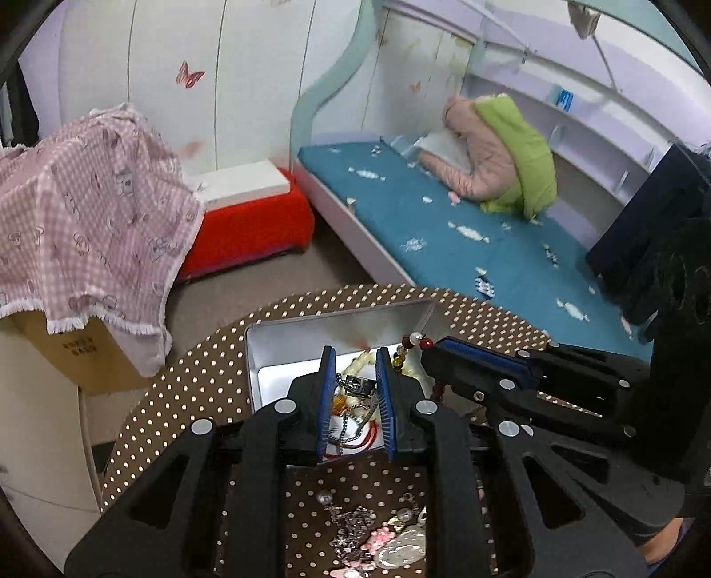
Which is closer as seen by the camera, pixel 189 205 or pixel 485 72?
pixel 189 205

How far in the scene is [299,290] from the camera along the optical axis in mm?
1206

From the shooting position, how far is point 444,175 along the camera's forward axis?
1.181 meters

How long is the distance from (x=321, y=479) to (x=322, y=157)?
1278 millimetres

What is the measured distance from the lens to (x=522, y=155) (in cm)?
93.6

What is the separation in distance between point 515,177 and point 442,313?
1123mm

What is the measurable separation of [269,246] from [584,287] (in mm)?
1433

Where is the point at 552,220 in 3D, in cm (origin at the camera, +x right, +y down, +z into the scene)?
(114.5, -38.3, 125.2)

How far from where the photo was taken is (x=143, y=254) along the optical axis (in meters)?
0.700

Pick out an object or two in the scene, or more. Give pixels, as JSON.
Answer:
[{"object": "silver chain", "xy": [351, 420]}]

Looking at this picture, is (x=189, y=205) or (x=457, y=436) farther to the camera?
(x=189, y=205)

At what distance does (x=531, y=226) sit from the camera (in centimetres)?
112.8

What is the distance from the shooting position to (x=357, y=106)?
1232 mm

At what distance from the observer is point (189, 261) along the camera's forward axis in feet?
3.205

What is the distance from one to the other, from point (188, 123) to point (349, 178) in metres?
0.777

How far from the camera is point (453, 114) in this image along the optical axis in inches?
42.81

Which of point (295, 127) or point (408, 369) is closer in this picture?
point (408, 369)

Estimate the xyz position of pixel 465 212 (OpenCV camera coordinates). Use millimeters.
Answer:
(464, -314, 1065)
